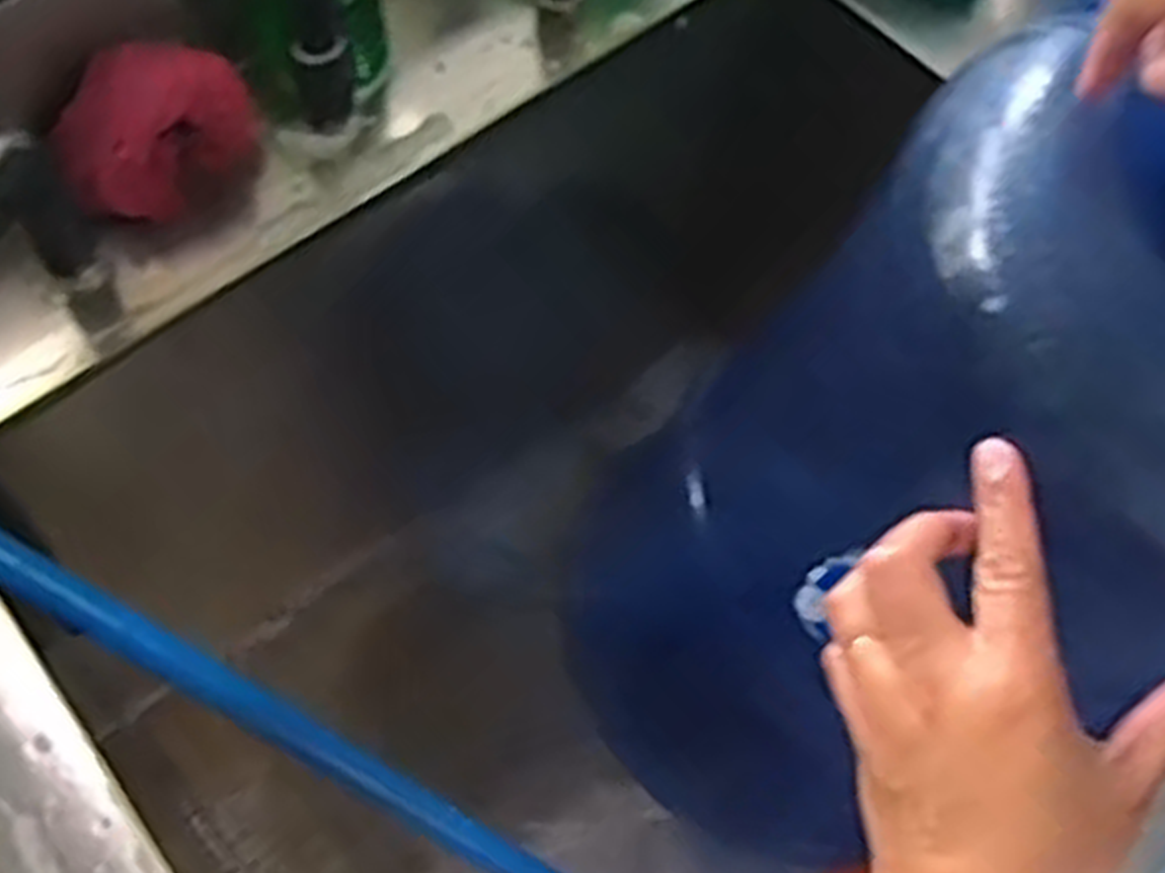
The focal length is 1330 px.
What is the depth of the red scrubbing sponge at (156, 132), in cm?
64.6
